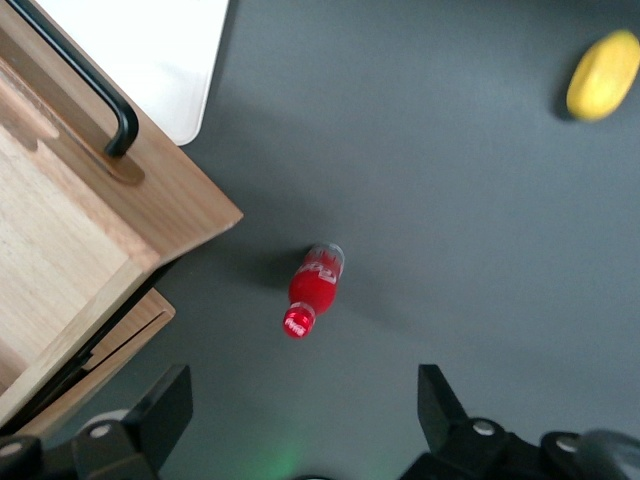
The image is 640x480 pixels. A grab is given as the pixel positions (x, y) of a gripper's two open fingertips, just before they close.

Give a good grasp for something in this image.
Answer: [[279, 302], [325, 319]]

